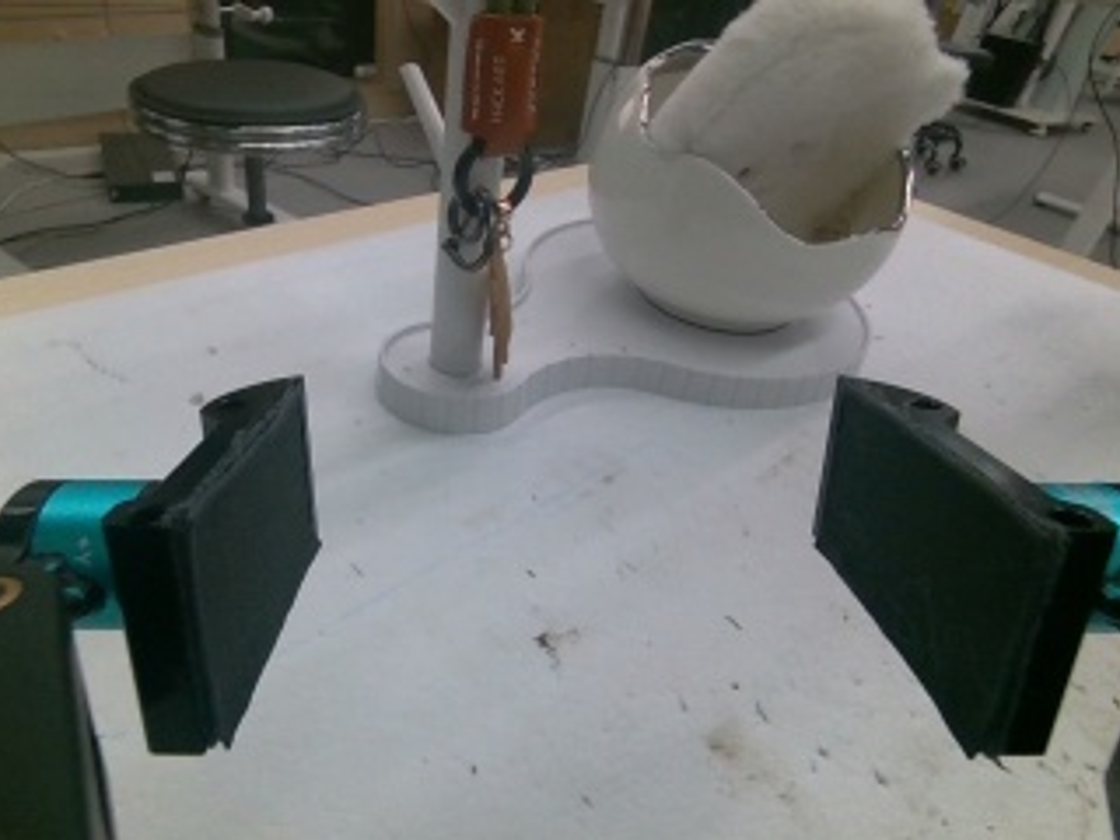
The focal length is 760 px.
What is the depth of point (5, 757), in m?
0.047
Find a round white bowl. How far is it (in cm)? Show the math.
Pixel: (740, 246)
Edge pixels: (607, 132), (871, 277)
Apparent span = √((871 − 607)² + (277 − 132)²) = 301 px
True span ≈ 12.3 cm
Depth = focal length × true span ÷ apparent span = 760 × 12.3 ÷ 301 = 31.1 cm
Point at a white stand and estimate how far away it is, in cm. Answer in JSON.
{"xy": [600, 372], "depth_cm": 31.0}
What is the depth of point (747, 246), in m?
0.287
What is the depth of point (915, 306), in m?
0.421
